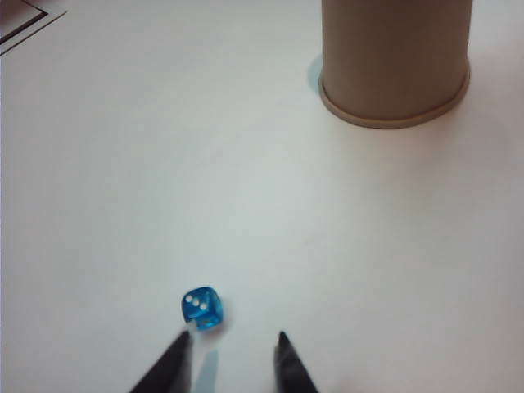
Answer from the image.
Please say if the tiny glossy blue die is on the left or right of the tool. left
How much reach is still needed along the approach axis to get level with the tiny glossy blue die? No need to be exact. 30 mm
